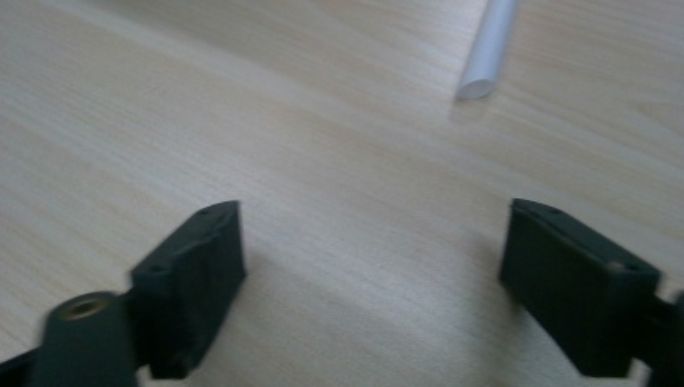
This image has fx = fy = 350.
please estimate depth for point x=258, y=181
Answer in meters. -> Around 0.120 m.
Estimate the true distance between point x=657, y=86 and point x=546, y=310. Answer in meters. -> Around 0.126 m.
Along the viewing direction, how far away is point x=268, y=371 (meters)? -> Around 0.093 m.
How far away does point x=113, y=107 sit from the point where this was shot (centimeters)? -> Around 13.5 cm.
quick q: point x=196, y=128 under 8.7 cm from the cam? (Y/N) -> N.
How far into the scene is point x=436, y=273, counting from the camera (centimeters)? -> Around 10.5 cm.
